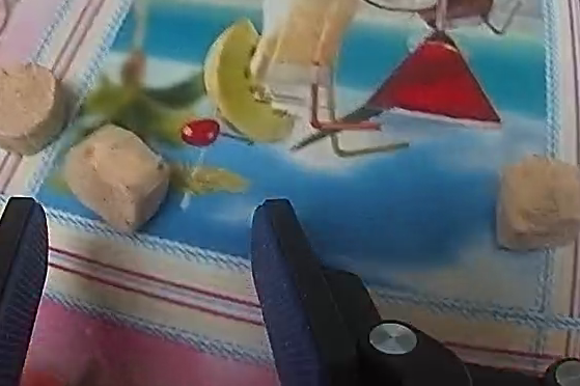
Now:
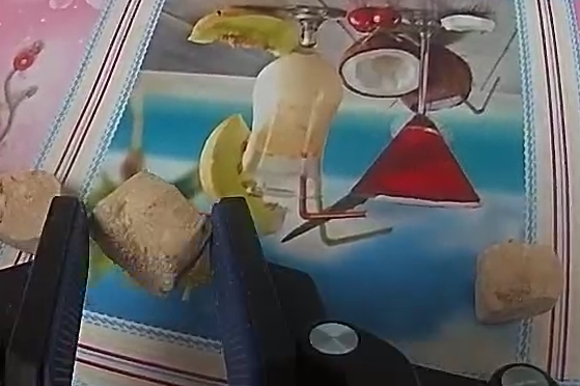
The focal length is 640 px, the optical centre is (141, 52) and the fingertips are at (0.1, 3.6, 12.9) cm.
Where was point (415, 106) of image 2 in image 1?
[433, 22]
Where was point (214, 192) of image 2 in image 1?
[219, 97]
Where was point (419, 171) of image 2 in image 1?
[437, 87]
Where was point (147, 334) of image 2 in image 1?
[141, 243]
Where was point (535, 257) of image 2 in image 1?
[561, 172]
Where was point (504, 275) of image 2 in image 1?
[528, 192]
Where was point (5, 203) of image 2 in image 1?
out of view
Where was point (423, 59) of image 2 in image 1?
out of view
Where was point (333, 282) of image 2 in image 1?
[345, 196]
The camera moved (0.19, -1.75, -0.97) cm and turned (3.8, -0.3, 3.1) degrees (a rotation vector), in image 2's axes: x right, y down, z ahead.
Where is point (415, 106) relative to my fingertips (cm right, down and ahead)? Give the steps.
Same point in image 1: (433, 22)
Lens distortion: too large to triangulate
Depth ≈ 17.4 cm
Right of the camera ≈ 8.0 cm
Down from the camera ≈ 1.6 cm
From the fingertips = (right, down, depth) - fingertips = (8.0, 1.6, 17.4) - (0.1, 3.6, 12.9) = (7.9, -2.0, 4.5) cm
Would closing now pinch that exact spot? no
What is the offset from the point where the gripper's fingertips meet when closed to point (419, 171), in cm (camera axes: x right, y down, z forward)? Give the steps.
Same point in image 1: (437, 87)
Lens distortion: too large to triangulate
Depth ≈ 16.0 cm
Right of the camera ≈ 7.6 cm
Down from the camera ≈ 3.3 cm
From the fingertips = (right, down, depth) - fingertips = (7.6, 3.3, 16.0) - (0.1, 3.6, 12.9) = (7.5, -0.3, 3.1) cm
Would closing now pinch that exact spot? no
